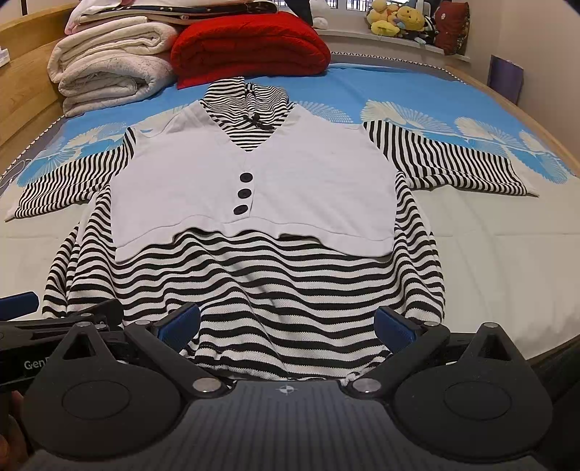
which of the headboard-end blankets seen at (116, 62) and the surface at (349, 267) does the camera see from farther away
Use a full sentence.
Of the headboard-end blankets seen at (116, 62) and the surface at (349, 267), the one farther from the camera is the headboard-end blankets seen at (116, 62).
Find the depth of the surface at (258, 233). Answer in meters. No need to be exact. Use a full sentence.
The distance from the camera to the surface at (258, 233) is 0.36 m.
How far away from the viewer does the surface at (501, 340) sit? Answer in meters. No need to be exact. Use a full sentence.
The range from the camera to the surface at (501, 340) is 0.07 m.
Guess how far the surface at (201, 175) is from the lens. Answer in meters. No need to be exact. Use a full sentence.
The surface at (201, 175) appears at a camera distance of 0.45 m.
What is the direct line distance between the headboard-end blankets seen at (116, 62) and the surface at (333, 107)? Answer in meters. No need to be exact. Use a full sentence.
The surface at (333, 107) lies at a distance from the headboard-end blankets seen at (116, 62) of about 0.81 m.
